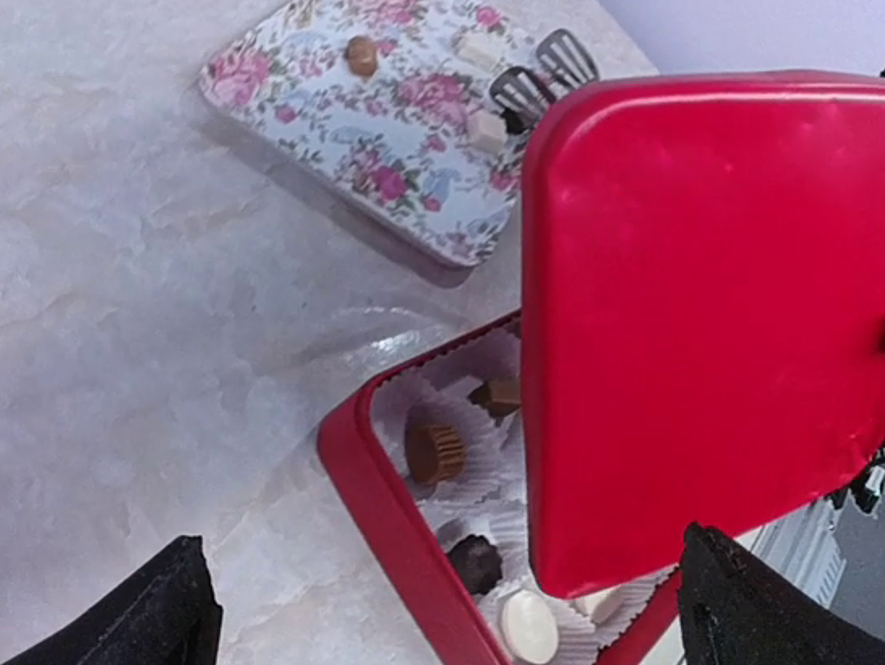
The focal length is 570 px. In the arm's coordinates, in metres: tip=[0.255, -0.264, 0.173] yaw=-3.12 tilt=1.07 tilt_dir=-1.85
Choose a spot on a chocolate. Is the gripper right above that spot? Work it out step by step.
Chocolate: at (475, 560)
Where the gripper would land: (266, 580)
Offset right in the picture ≈ 0.090 m
Offset up in the picture ≈ 0.012 m
Picture right, in the arm's axes = (cos(yaw), sin(yaw)) = (cos(-3.12), sin(-3.12)) = (-1.000, -0.022)
Picture up, in the arm's axes = (-sin(yaw), cos(yaw)) = (0.022, -1.000)
Move = offset right × picture right + offset up × picture up = 0.090 × (-1.000, -0.022) + 0.012 × (0.022, -1.000) = (-0.090, -0.014) m
Goal = tip + move = (0.255, -0.264) + (-0.090, -0.014) = (0.165, -0.278) m
Distance to move = √((-0.090)² + (-0.014)²) = 0.091 m
Lined up (within 0.02 m)? 0.091 ≥ 0.02, so no
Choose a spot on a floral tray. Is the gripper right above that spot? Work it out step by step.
Floral tray: at (384, 135)
Where the gripper would land: (266, 580)
Offset right in the picture ≈ 0.044 m
Offset up in the picture ≈ 0.273 m
Picture right, in the arm's axes = (cos(yaw), sin(yaw)) = (cos(-3.12), sin(-3.12)) = (-1.000, -0.022)
Picture up, in the arm's axes = (-sin(yaw), cos(yaw)) = (0.022, -1.000)
Move = offset right × picture right + offset up × picture up = 0.044 × (-1.000, -0.022) + 0.273 × (0.022, -1.000) = (-0.038, -0.274) m
Goal = tip + move = (0.255, -0.264) + (-0.038, -0.274) = (0.217, -0.538) m
Distance to move = √((-0.038)² + (-0.274)²) = 0.277 m
Lined up (within 0.02 m)? 0.277 ≥ 0.02, so no
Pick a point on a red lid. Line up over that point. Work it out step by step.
Red lid: at (735, 235)
Where the gripper would land: (266, 580)
Offset right in the picture ≈ 0.073 m
Offset up in the picture ≈ 0.076 m
Picture right, in the arm's axes = (cos(yaw), sin(yaw)) = (cos(-3.12), sin(-3.12)) = (-1.000, -0.022)
Picture up, in the arm's axes = (-sin(yaw), cos(yaw)) = (0.022, -1.000)
Move = offset right × picture right + offset up × picture up = 0.073 × (-1.000, -0.022) + 0.076 × (0.022, -1.000) = (-0.071, -0.078) m
Goal = tip + move = (0.255, -0.264) + (-0.071, -0.078) = (0.184, -0.342) m
Distance to move = √((-0.071)² + (-0.078)²) = 0.105 m
Lined up before moving (within 0.02 m)? 0.105 ≥ 0.02, so no
